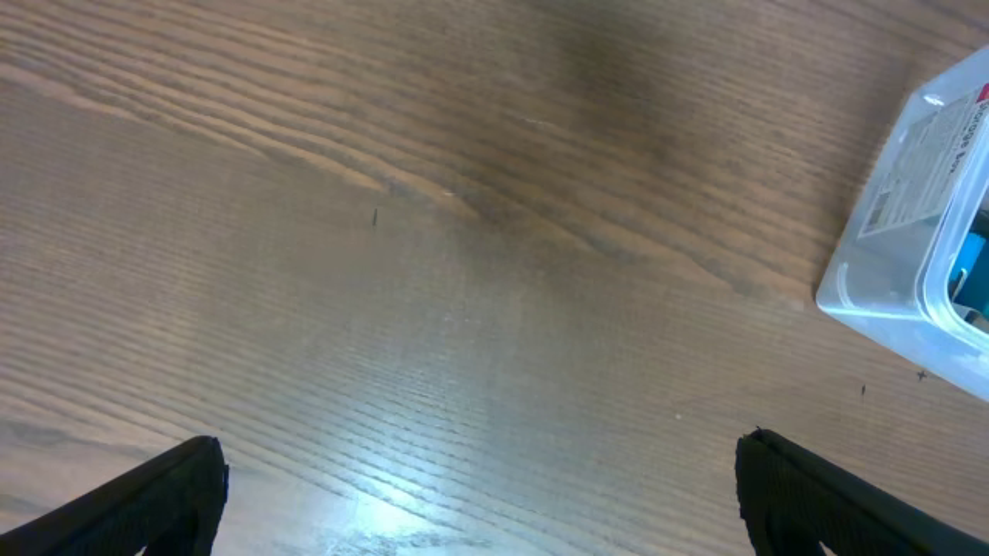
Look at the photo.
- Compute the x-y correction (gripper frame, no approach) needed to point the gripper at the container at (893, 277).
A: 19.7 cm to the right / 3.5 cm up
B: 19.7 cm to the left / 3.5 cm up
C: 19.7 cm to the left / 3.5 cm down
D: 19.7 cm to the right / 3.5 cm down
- D
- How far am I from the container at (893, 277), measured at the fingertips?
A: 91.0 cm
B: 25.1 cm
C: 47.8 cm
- B
